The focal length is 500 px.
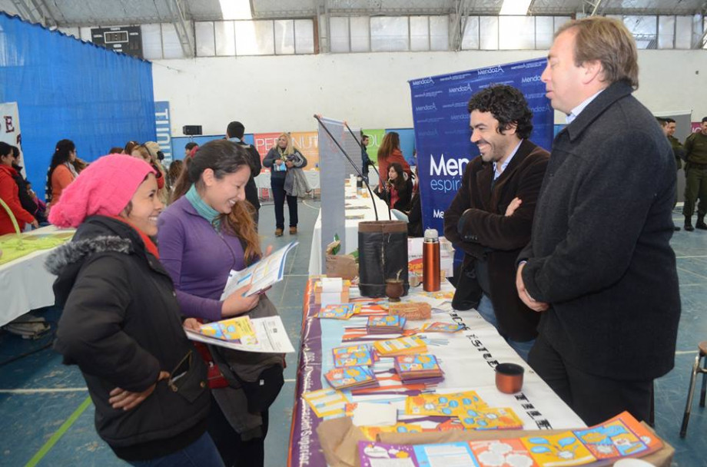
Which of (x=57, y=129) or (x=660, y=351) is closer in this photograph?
(x=660, y=351)

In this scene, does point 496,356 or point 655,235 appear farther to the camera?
point 496,356

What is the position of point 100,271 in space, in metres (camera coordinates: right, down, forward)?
(-0.56, 0.08, 1.09)

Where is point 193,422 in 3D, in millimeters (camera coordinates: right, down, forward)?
(-412, 485, 1278)

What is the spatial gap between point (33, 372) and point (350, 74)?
11780mm

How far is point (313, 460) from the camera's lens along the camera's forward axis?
105 centimetres

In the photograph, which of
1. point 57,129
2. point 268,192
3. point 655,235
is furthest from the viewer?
point 268,192

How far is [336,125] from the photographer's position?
10.7 ft

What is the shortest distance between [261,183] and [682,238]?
8.82 metres

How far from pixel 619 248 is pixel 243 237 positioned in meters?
1.27

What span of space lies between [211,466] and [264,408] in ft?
1.31

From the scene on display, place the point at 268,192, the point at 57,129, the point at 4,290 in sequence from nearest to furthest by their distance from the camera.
the point at 4,290
the point at 57,129
the point at 268,192

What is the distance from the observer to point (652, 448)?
88 cm

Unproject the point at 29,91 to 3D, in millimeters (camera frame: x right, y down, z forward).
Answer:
(-4386, -1920, 6730)

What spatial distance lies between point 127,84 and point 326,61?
5293mm

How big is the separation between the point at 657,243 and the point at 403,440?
2.79ft

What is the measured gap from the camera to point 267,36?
13523mm

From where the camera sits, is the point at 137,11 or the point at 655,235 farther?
the point at 137,11

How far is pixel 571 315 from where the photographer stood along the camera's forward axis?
138 centimetres

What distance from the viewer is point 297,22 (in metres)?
13.5

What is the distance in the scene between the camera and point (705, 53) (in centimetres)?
1395

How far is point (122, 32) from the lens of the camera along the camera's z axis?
43.3 feet

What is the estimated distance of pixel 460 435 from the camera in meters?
0.97
